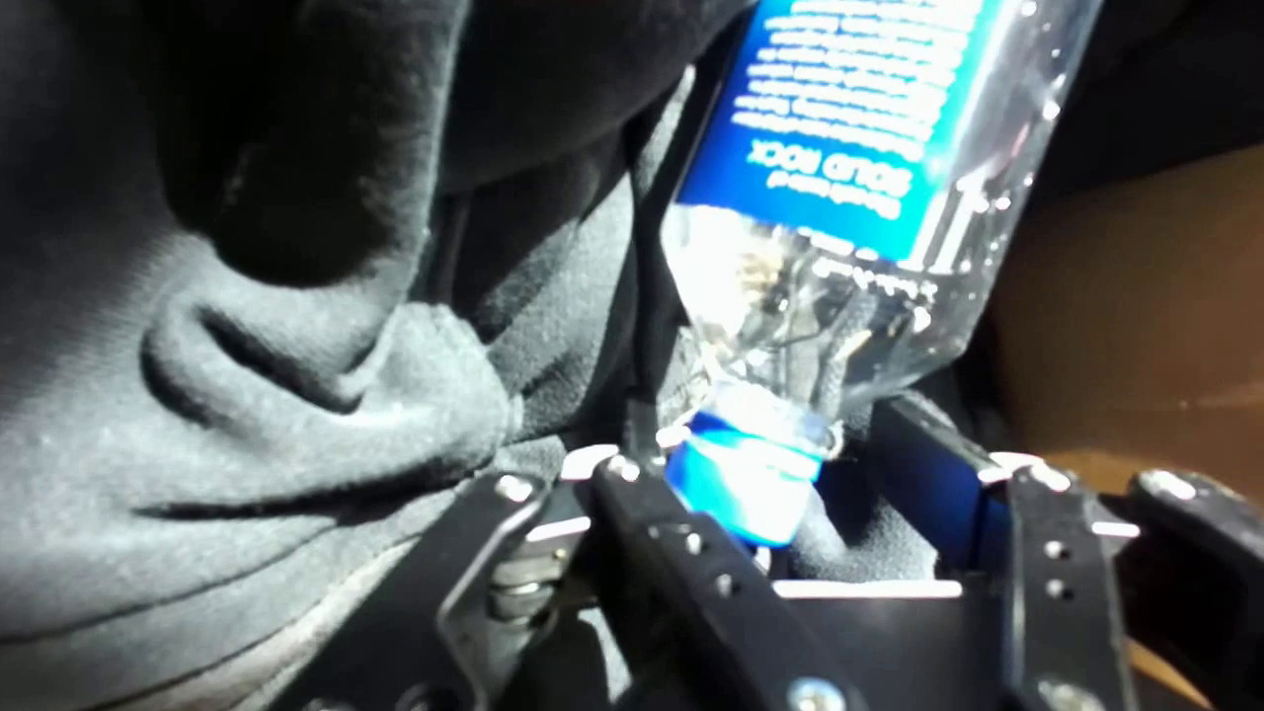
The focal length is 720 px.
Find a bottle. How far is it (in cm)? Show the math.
Position in the image: (844, 210)
Endpoints: (684, 175), (986, 294)
Apparent size = √((986 − 684)² + (294 − 175)²) = 325 px
Physical size ≈ 5.9 cm
Depth = focal length × physical size ÷ apparent size = 720 × 5.9 ÷ 325 = 13.1 cm
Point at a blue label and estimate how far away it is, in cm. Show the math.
Position in the image: (827, 149)
Endpoints: (732, 70), (959, 135)
Apparent size = √((959 − 732)² + (135 − 70)²) = 236 px
Physical size ≈ 4.2 cm
Depth = focal length × physical size ÷ apparent size = 720 × 4.2 ÷ 236 = 12.8 cm
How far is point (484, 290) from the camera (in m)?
0.150
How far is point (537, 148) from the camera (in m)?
0.128
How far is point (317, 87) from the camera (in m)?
0.101
